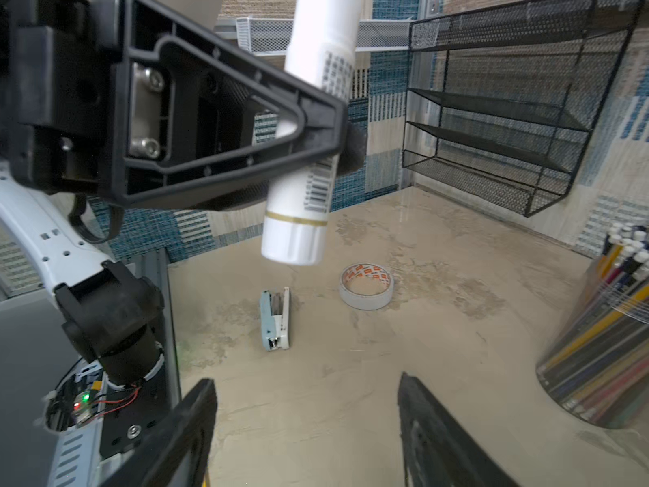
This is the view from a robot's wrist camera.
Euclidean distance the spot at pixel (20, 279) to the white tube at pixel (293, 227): 69.8 cm
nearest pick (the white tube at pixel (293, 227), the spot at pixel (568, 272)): The white tube at pixel (293, 227)
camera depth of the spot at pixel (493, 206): 67.0 cm
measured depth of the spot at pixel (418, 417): 8.3 cm
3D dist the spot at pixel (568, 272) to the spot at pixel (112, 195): 65.2 cm
